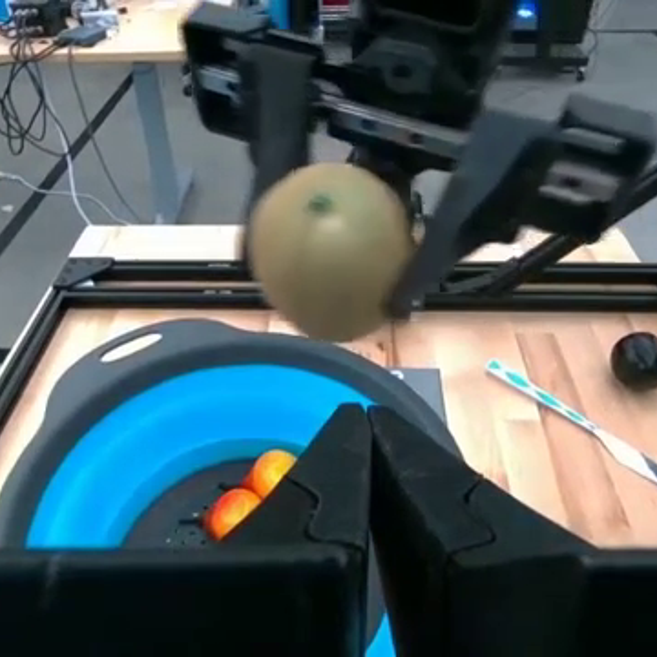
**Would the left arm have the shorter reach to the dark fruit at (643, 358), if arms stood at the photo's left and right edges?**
No

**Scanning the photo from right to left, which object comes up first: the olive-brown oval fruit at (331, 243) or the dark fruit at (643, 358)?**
The dark fruit

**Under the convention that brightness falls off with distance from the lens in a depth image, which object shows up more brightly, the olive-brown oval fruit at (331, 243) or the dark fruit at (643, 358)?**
The olive-brown oval fruit

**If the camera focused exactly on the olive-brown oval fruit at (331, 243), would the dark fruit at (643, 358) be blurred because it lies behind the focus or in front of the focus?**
Behind the focus

